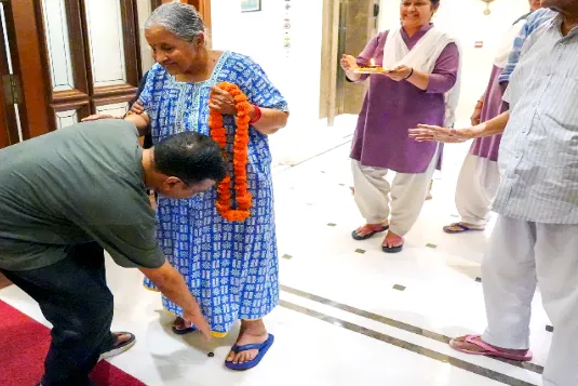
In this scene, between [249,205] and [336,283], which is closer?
[249,205]

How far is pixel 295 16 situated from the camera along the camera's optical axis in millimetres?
3730

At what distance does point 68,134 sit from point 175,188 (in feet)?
1.09

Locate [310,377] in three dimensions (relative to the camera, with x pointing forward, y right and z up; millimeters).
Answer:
(1602, 78, -636)

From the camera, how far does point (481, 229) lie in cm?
281

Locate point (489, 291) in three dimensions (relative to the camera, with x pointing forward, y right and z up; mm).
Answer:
(1532, 692, -338)

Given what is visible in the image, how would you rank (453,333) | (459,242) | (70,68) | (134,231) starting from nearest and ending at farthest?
(134,231) → (453,333) → (70,68) → (459,242)

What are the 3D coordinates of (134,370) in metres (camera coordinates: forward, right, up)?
(1.67, -0.53, -0.62)

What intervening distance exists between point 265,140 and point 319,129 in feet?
10.5

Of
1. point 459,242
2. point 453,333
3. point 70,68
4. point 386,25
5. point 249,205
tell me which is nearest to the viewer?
point 249,205

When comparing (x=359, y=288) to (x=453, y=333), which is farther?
(x=359, y=288)

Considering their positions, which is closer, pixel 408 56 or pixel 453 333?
pixel 453 333

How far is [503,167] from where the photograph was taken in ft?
4.19

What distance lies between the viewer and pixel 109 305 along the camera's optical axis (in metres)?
1.47

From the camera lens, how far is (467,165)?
8.86 ft

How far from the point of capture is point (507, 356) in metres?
1.65

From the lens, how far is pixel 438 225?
9.45 ft

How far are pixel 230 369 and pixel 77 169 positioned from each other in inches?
34.9

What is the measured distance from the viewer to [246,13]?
336 centimetres

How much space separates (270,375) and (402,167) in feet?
4.05

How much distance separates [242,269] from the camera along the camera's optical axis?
1601mm

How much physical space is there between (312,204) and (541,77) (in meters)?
2.15

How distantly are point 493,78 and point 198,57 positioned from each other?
6.19 ft
